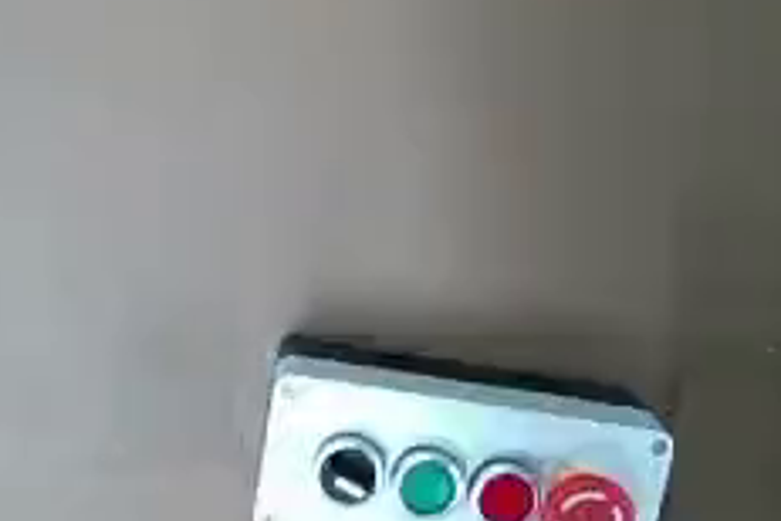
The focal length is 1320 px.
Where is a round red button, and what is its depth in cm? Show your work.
Pixel: (586, 509)
Endpoints: (542, 519), (633, 519)
Size in the image = 633 - 542 = 91 px
Physical size ≈ 3.7 cm
Distance from the camera = focal length × physical size / size in the image = 1320 × 3.7 / 91 = 53.7 cm
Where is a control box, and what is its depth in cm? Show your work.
Pixel: (390, 455)
Endpoints: (264, 432), (662, 494)
Size in the image = √((662 - 264)² + (494 - 432)²) = 403 px
Physical size ≈ 17.0 cm
Distance from the camera = focal length × physical size / size in the image = 1320 × 17.0 / 403 = 55.7 cm
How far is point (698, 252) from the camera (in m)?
0.601
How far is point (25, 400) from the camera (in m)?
0.620
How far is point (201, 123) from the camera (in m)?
0.592
